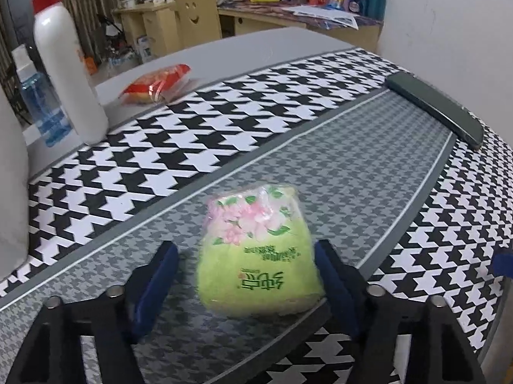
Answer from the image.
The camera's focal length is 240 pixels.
closest to lens, the houndstooth table runner or the green tissue pack at (258, 260) - The green tissue pack.
the green tissue pack at (258, 260) width, estimated - 0.060 metres.
the red snack pack at (155, 84) → the white pump bottle at (63, 68) length - 0.107 metres.
proximity winner the white pump bottle vs the red snack pack at (155, 84) - The white pump bottle.
